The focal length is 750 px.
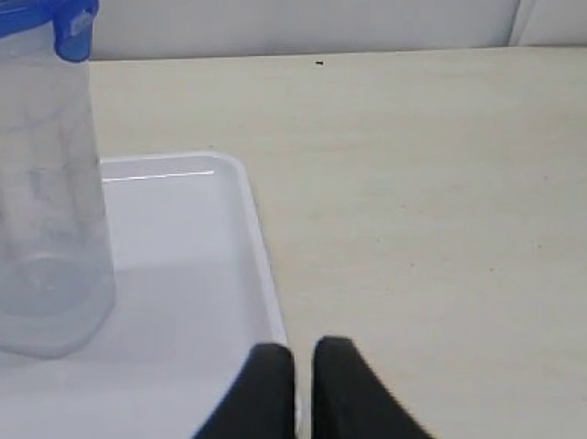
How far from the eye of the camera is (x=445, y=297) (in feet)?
1.322

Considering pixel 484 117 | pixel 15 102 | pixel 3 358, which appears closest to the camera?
pixel 15 102

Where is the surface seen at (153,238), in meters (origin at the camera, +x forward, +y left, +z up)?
(0.444, 0.083, -0.011)

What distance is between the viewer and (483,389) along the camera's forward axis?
35.0cm

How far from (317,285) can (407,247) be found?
2.53 inches

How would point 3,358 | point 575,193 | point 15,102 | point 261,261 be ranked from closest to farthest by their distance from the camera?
1. point 15,102
2. point 3,358
3. point 261,261
4. point 575,193

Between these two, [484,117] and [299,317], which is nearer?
[299,317]

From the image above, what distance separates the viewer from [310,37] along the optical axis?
2.245ft

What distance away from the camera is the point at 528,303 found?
40.1 centimetres

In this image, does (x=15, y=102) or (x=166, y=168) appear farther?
(x=166, y=168)

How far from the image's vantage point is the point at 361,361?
105mm

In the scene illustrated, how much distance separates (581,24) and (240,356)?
0.504 m

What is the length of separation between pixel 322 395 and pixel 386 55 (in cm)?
61.8

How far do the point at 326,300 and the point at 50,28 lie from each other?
7.82 inches

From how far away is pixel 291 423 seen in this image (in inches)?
3.79

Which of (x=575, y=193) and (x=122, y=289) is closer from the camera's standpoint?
(x=122, y=289)

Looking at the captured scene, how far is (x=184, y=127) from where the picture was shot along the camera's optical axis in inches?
22.10

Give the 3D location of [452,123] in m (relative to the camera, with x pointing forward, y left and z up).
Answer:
(0.574, -0.121, 0.073)

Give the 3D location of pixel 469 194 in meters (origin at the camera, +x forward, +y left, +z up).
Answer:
(0.489, -0.114, 0.016)

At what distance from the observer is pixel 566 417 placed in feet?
1.107

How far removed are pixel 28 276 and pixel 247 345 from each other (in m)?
0.110

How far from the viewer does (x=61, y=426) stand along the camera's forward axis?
0.327m

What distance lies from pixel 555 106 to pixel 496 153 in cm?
9.9
